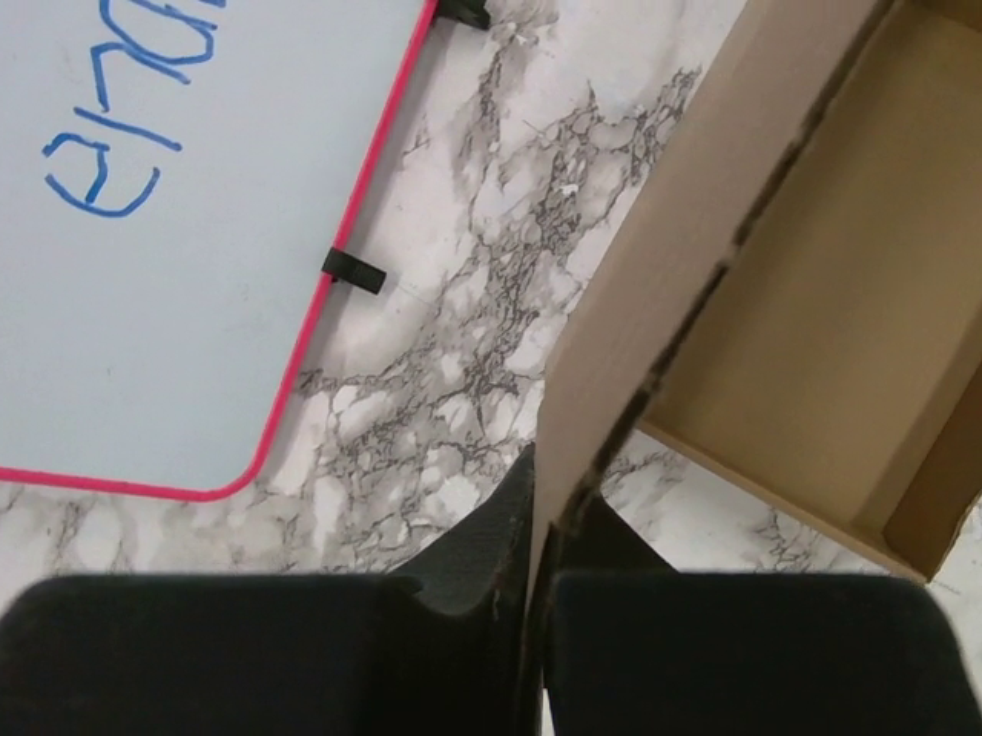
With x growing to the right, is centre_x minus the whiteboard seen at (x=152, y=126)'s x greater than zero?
yes

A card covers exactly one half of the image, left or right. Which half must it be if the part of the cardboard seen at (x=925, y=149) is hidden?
right

